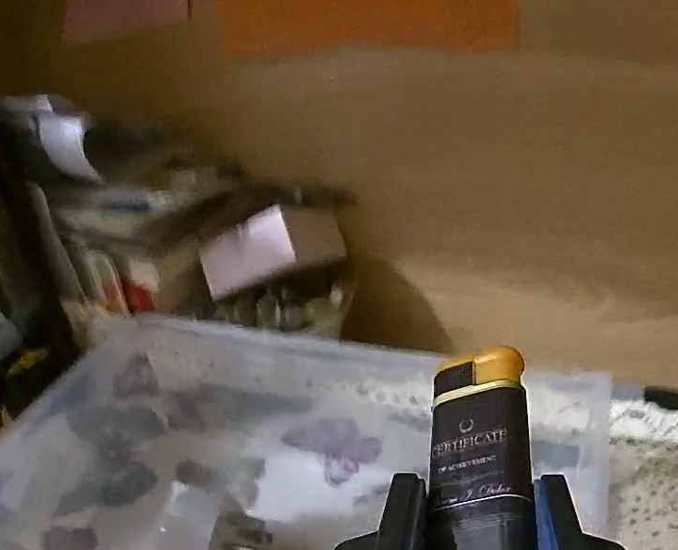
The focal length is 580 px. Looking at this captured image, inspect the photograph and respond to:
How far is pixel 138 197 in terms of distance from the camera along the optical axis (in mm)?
360

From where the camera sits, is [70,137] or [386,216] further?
[386,216]

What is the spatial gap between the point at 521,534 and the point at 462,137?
0.293 metres

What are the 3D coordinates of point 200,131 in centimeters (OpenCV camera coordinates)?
(-11.2, -11.3, 44.2)

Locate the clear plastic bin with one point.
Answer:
(46, 415)

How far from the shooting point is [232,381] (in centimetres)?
35.8

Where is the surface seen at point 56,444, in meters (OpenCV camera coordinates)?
(-0.148, 0.078, 0.263)

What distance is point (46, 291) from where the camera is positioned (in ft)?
1.212

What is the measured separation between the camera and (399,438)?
0.318 metres

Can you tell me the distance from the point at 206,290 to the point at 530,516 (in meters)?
0.330

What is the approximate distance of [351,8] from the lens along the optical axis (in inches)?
13.72

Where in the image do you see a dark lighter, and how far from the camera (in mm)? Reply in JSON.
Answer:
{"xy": [478, 510], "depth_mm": 102}

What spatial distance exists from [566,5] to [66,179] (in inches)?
13.35

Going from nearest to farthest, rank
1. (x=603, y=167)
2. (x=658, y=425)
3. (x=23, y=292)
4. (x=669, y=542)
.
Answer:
1. (x=669, y=542)
2. (x=658, y=425)
3. (x=603, y=167)
4. (x=23, y=292)

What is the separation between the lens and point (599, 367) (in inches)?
14.42

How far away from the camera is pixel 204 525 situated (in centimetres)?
23.1

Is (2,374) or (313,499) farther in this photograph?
(2,374)

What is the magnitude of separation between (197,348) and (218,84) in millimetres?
207

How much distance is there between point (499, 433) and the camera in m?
0.117
